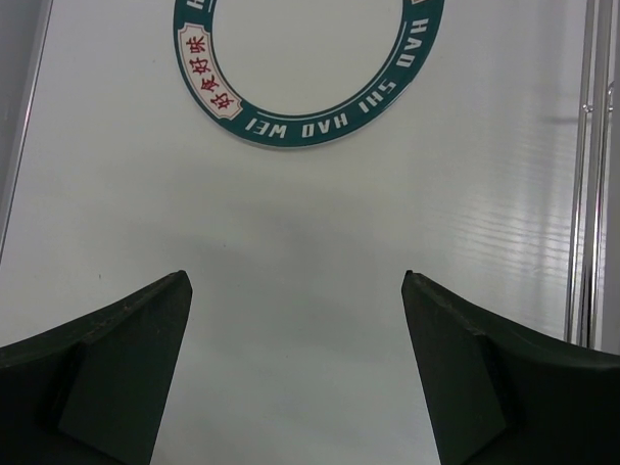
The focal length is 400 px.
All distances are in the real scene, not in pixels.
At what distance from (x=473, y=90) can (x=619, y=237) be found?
0.380 feet

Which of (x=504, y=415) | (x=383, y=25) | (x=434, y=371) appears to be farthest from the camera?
(x=383, y=25)

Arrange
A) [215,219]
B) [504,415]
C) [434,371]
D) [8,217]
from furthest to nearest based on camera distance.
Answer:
[8,217], [215,219], [434,371], [504,415]

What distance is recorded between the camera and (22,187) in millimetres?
334

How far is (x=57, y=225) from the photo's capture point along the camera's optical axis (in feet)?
1.06

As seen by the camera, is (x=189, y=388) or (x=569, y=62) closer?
(x=569, y=62)

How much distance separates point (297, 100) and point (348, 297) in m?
0.13

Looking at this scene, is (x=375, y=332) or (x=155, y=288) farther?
(x=375, y=332)

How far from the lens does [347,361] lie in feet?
0.85

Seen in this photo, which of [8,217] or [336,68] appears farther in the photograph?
[8,217]

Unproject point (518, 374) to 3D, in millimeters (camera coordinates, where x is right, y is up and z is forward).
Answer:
(36, -24, 68)

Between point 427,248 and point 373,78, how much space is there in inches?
4.39

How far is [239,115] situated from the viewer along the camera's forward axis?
270 millimetres

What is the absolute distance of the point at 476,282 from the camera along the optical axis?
0.777 ft

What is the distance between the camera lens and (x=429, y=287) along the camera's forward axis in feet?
0.40

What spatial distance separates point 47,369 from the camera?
71 millimetres

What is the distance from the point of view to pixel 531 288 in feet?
0.75

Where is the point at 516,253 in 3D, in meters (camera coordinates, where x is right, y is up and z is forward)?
(0.120, -0.012, 0.231)

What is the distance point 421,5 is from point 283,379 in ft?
0.83

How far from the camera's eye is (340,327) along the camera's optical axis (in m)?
0.26

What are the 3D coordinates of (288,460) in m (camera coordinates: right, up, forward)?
(-0.015, -0.154, 0.269)

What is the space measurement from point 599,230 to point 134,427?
24.3cm

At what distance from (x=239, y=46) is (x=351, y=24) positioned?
7.8 cm
